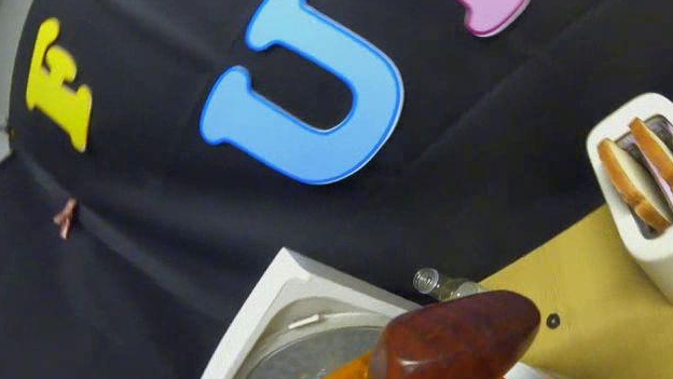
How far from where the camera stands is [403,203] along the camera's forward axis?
57.5 centimetres

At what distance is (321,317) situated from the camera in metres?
0.236

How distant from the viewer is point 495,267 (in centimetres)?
60.2

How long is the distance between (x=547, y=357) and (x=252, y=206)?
566mm

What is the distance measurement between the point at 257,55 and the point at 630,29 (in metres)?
0.586

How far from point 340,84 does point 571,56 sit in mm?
353

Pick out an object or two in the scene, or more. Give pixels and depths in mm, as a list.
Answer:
- wooden spoon (447, 365): 69 mm

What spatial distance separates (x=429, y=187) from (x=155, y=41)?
57.8 centimetres

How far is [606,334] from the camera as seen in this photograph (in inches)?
12.04

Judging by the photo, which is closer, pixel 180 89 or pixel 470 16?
pixel 470 16

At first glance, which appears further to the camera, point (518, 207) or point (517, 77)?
point (518, 207)

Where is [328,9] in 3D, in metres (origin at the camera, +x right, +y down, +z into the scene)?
(-0.025, -0.296, 0.443)

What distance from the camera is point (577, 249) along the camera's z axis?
0.451 metres

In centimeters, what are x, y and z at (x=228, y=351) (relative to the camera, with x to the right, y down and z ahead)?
(-9.0, 13.8, 23.1)

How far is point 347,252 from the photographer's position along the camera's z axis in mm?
640

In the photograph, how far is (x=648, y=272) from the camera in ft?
0.701

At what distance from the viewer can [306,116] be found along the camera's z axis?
1.794 feet

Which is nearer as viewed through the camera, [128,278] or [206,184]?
[206,184]
